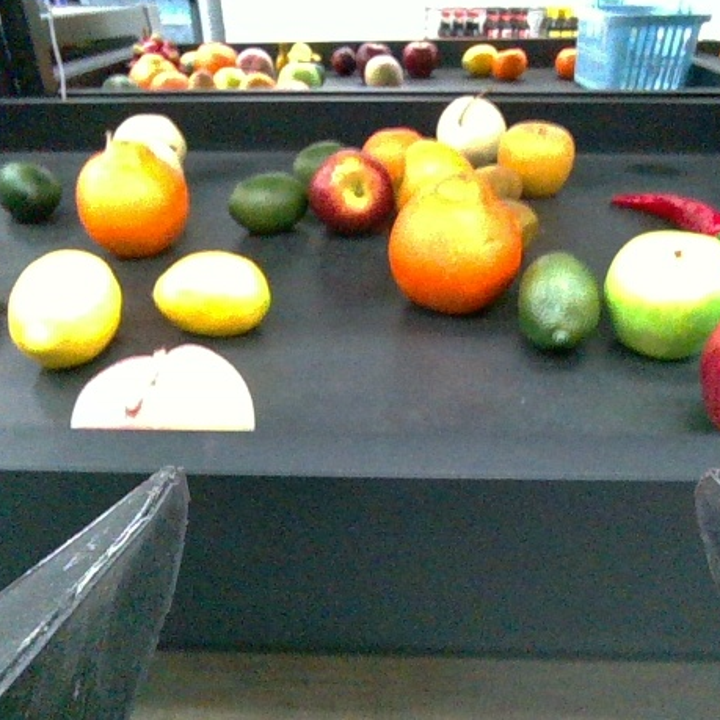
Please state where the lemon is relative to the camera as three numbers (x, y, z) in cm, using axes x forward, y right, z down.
(42.7, -12.0, -4.0)
